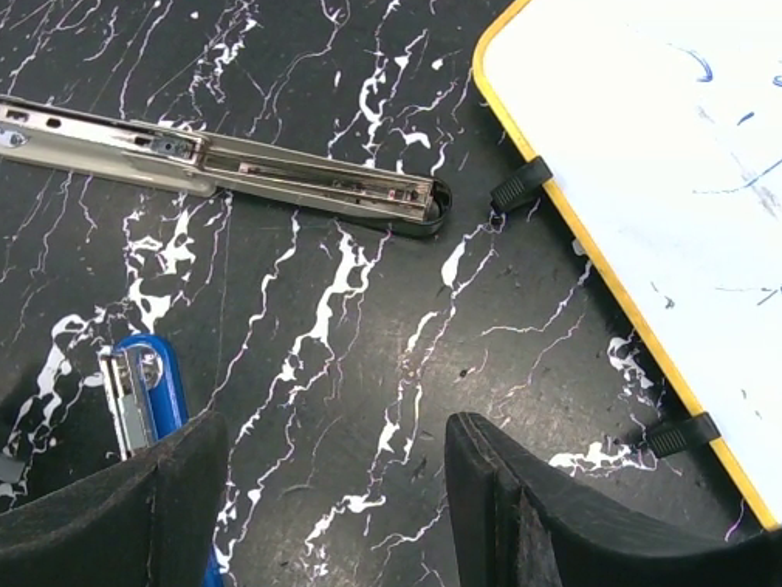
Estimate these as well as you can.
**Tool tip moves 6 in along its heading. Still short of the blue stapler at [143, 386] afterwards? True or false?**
false

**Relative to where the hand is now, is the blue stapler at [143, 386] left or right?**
left

